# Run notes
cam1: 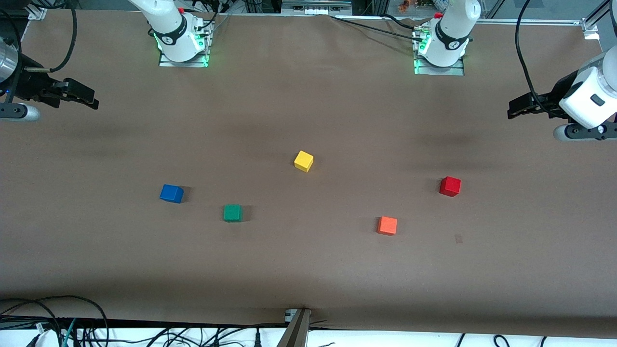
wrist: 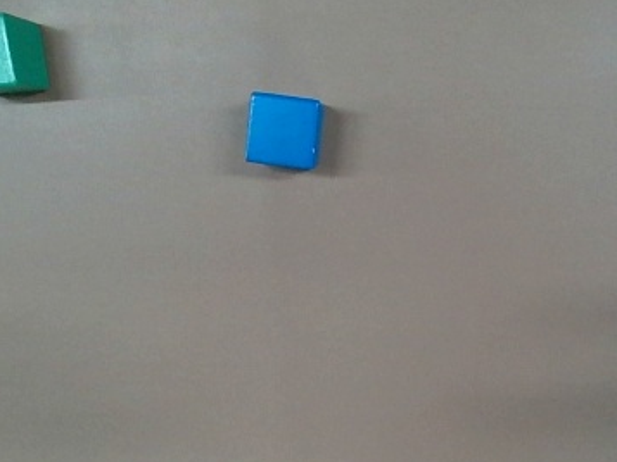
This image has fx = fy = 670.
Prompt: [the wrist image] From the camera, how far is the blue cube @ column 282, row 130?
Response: Around 48.6 cm.

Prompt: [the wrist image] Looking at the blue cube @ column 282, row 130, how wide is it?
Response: Best guess: 5.4 cm.

